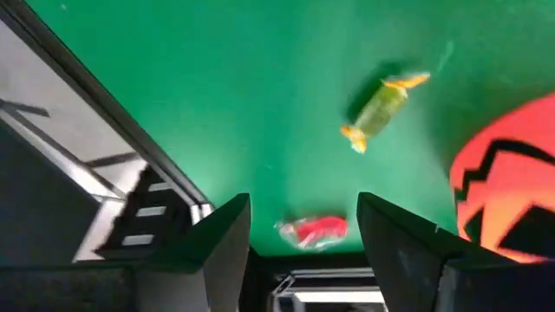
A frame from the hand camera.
point <502, 121> camera depth (inches):
5.7
point <390, 244> observed depth (inches):
3.2
point <243, 172> depth (from camera) (inches):
8.0
point <415, 17> depth (inches):
4.5
straight-line distance point <415, 17> to point <243, 172> (inches):
5.5
point <62, 31> distance to camera (inches):
5.3
depth to point <144, 80> (inches):
5.9
